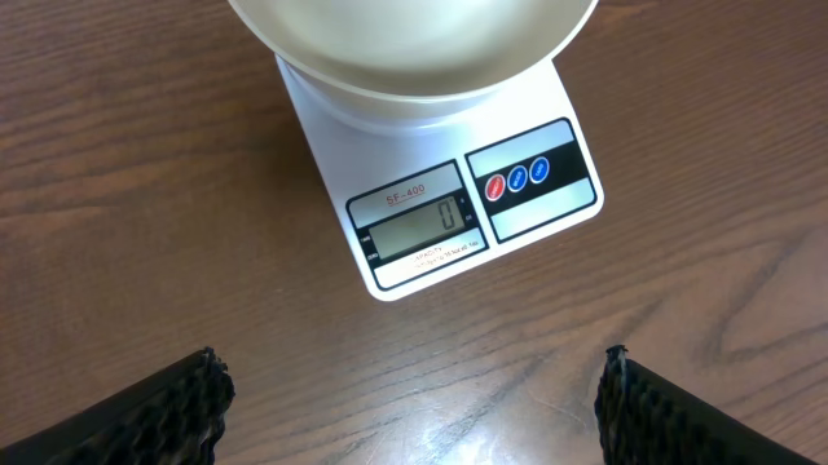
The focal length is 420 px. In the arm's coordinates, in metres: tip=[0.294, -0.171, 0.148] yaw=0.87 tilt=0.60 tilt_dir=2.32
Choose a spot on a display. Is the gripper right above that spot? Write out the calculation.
Display: pixel (430, 221)
Going straight down, the gripper lands at: (392, 325)
Gap right in the picture: about 0.019 m
Gap up in the picture: about 0.059 m
Picture right, in the arm's axes = (cos(yaw), sin(yaw)) = (cos(0.87), sin(0.87)) = (0.645, 0.764)
Picture up, in the arm's axes = (-sin(yaw), cos(yaw)) = (-0.764, 0.645)
Move = gap right * picture right + gap up * picture up = 0.019 * (0.645, 0.764) + 0.059 * (-0.764, 0.645) = (-0.033, 0.053) m
Target = tip + move = (0.294, -0.171) + (-0.033, 0.053) = (0.261, -0.118) m
Distance to move = sqrt((-0.033)^2 + 0.053^2) = 0.062 m
Lined up (within 0.02 m)? 0.062 >= 0.02, so no
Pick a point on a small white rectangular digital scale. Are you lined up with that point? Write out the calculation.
Small white rectangular digital scale: pixel (453, 191)
Going straight down, the gripper lands at: (392, 325)
Gap right in the picture: about 0.032 m
Gap up in the picture: about 0.077 m
Picture right, in the arm's axes = (cos(yaw), sin(yaw)) = (cos(0.87), sin(0.87)) = (0.645, 0.764)
Picture up, in the arm's axes = (-sin(yaw), cos(yaw)) = (-0.764, 0.645)
Move = gap right * picture right + gap up * picture up = 0.032 * (0.645, 0.764) + 0.077 * (-0.764, 0.645) = (-0.038, 0.074) m
Target = tip + move = (0.294, -0.171) + (-0.038, 0.074) = (0.256, -0.097) m
Distance to move = sqrt((-0.038)^2 + 0.074^2) = 0.083 m
Lined up (within 0.02 m)? 0.083 >= 0.02, so no
